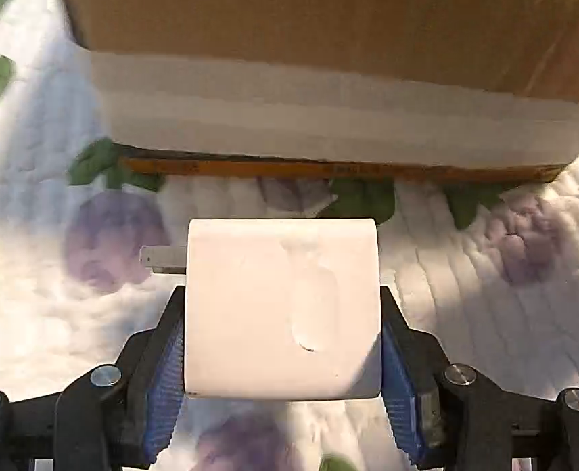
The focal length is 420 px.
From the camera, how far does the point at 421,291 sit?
167mm

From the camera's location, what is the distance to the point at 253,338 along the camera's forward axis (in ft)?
0.325

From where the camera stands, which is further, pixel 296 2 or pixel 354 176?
pixel 354 176

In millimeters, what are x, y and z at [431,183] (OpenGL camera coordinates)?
(65, 23, -183)

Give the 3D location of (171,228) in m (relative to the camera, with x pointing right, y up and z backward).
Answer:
(-0.049, 0.002, -0.168)

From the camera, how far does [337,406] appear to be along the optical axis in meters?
0.149

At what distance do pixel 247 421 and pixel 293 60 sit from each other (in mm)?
124

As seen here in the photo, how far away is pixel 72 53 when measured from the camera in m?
0.194

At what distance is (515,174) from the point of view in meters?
0.167

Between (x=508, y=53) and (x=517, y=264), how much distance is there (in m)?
0.103

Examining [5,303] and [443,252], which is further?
[443,252]

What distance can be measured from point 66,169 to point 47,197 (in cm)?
1.6

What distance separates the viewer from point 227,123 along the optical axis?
0.133 m

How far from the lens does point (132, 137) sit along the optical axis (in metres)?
0.141

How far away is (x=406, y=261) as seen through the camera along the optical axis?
6.73 inches

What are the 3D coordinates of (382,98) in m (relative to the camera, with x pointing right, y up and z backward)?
(0.029, 0.041, -0.121)

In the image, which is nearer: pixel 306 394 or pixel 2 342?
pixel 306 394

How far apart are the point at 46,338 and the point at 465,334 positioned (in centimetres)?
17.0

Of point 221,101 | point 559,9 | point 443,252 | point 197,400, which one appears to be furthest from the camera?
point 443,252

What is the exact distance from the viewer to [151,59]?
4.21 inches

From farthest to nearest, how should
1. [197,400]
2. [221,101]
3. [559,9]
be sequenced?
[197,400]
[221,101]
[559,9]

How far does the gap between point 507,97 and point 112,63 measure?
0.413ft

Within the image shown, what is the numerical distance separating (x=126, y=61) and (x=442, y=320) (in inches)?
5.94
